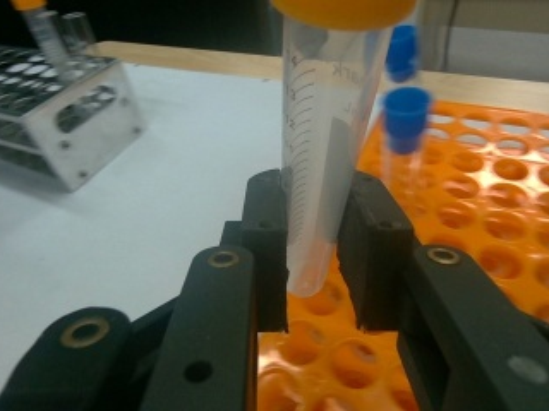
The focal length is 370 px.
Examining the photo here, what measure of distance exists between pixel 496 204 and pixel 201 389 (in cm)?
18.7

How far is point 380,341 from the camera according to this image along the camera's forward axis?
0.14 meters

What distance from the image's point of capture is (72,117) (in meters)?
0.32

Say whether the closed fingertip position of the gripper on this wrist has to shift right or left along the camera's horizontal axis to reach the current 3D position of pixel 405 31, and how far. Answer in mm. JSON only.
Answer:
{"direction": "right", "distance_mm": 42}

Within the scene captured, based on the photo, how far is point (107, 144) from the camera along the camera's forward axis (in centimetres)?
33.9

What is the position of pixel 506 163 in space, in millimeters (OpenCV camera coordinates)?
(132, -24, 206)

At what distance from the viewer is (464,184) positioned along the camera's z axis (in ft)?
0.66

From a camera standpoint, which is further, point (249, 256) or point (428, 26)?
point (428, 26)

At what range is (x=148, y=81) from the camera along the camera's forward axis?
0.46m

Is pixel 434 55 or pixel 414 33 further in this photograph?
pixel 434 55

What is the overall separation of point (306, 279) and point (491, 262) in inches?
4.20

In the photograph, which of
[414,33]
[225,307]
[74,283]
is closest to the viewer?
[225,307]

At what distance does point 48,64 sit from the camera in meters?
0.34

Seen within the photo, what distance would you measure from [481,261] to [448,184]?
5.2 cm

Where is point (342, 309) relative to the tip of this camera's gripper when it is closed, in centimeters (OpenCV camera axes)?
(1.7, 3.7, 4.4)

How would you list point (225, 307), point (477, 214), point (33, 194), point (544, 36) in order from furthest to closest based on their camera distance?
point (544, 36) → point (33, 194) → point (477, 214) → point (225, 307)

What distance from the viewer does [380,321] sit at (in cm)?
8.3

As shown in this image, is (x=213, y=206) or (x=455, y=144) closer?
(x=455, y=144)

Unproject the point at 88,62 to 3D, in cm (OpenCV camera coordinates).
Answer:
(-16.3, -12.5, 32.9)

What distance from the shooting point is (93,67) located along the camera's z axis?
321mm

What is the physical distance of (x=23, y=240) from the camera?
0.29 m

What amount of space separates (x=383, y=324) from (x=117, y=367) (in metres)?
0.06

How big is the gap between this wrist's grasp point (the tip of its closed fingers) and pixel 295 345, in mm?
62

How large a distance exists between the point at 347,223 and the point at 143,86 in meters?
0.43

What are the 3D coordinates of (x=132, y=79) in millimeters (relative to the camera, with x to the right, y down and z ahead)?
(-177, -158, 470)

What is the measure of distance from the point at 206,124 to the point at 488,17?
1.32 m

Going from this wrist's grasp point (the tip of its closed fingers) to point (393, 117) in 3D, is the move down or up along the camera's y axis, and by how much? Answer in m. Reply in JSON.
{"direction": "up", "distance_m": 0.035}
